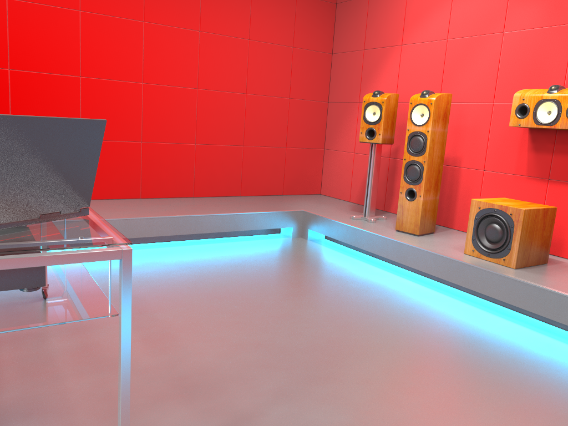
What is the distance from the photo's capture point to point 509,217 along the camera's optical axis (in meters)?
2.90

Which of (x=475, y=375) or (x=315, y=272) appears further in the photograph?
(x=315, y=272)

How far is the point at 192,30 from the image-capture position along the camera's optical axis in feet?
14.3

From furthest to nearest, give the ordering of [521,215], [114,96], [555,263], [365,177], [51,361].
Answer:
1. [365,177]
2. [114,96]
3. [555,263]
4. [521,215]
5. [51,361]

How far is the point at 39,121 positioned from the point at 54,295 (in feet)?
1.64

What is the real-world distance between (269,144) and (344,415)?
3559mm

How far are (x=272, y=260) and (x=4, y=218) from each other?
250 cm

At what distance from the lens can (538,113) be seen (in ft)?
10.2

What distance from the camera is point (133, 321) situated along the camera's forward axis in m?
2.39

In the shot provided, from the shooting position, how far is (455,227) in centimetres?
397

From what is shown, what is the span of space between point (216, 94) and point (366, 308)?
266 cm

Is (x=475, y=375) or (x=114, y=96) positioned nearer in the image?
(x=475, y=375)

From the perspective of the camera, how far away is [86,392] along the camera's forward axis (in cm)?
177

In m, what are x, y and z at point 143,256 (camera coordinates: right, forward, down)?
(-1.00, 3.49, 0.31)

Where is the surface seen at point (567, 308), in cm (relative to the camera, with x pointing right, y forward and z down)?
(142, 247, 48)

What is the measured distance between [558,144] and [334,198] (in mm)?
2383

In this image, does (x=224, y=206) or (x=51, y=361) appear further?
(x=224, y=206)

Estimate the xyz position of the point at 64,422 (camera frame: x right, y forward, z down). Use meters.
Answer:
(-0.71, 1.59, 0.68)

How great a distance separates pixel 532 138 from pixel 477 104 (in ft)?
1.73

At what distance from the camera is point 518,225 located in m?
2.86

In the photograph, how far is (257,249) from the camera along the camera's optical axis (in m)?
3.91

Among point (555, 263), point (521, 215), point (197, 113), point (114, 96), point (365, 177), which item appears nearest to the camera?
point (521, 215)

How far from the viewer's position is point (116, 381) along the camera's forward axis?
6.09 feet
